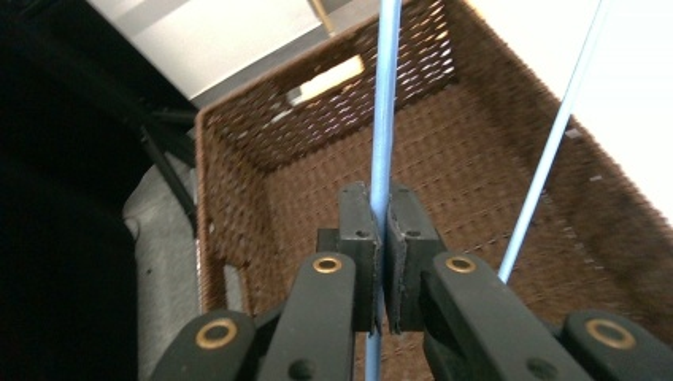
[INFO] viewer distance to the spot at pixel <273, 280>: 33.2 centimeters
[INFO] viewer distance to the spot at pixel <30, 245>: 90.9 centimeters
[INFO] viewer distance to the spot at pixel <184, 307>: 109.1 centimeters
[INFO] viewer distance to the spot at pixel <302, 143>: 39.6 centimeters
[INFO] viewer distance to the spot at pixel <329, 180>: 38.2 centimeters
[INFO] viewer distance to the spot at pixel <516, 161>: 30.9 centimeters
